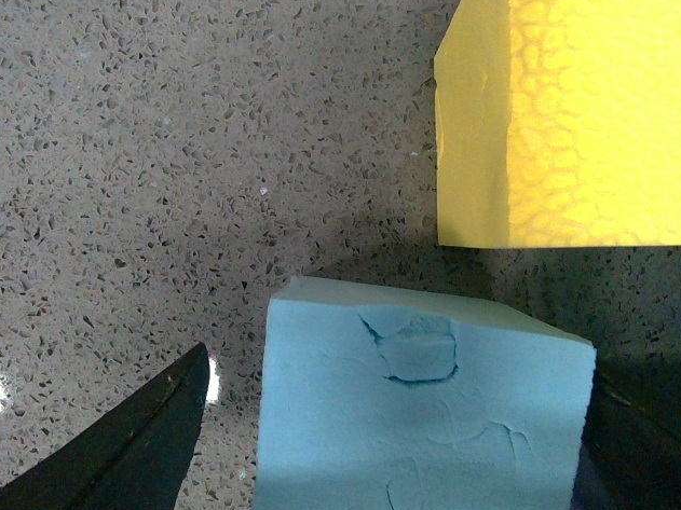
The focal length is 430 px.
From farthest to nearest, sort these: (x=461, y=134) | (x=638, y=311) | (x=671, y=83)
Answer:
(x=638, y=311) > (x=461, y=134) > (x=671, y=83)

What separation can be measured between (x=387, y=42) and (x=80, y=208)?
107 mm

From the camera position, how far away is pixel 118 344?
134mm

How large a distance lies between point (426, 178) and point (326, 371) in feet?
0.239

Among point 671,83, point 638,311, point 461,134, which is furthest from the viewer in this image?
point 638,311

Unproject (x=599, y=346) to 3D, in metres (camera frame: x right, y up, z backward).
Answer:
(0.079, -0.028, -0.130)

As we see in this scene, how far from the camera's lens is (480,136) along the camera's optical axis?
0.275 feet

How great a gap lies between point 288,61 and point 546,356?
0.107m

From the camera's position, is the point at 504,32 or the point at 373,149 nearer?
the point at 504,32

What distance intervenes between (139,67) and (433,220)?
0.101 metres

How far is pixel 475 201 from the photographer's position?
3.50 inches

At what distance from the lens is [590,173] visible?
6.8cm

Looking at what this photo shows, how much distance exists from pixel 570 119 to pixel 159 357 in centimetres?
12.6

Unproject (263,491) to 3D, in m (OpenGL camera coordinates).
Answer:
(-0.014, -0.044, -0.080)

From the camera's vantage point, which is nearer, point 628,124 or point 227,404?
point 628,124

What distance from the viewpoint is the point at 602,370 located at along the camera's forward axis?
0.287 feet

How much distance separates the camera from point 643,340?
0.129 m

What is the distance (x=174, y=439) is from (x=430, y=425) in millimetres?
48

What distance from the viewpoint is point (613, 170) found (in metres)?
0.068

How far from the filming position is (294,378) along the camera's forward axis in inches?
3.09

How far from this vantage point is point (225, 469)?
0.134m

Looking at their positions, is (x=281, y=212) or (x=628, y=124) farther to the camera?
(x=281, y=212)

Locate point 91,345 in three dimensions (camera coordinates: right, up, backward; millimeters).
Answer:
(-78, -28, -134)
